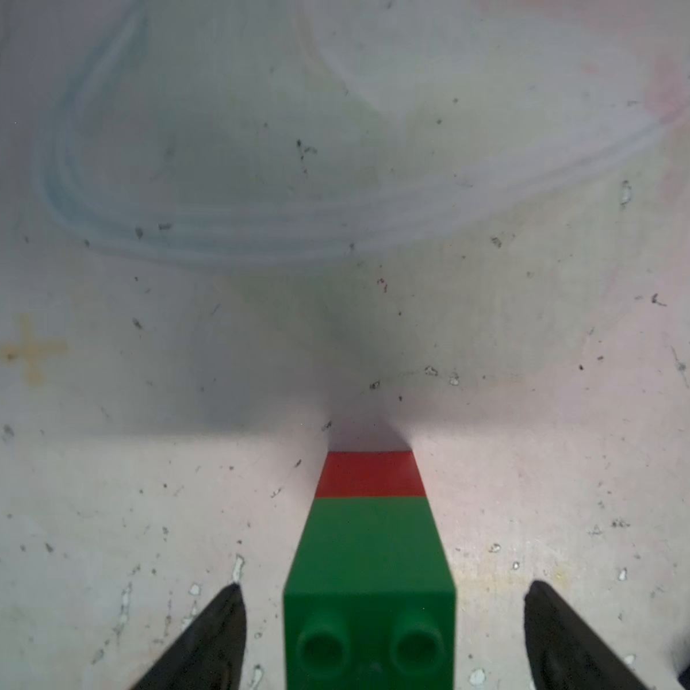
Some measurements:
how much do we shift the wrist sideways to center the fingers on the green brick
Tell me briefly. Looks like 0.3 cm left.
Gripper-frame vertical error to the green brick? Tell me briefly. Just 2.1 cm up.
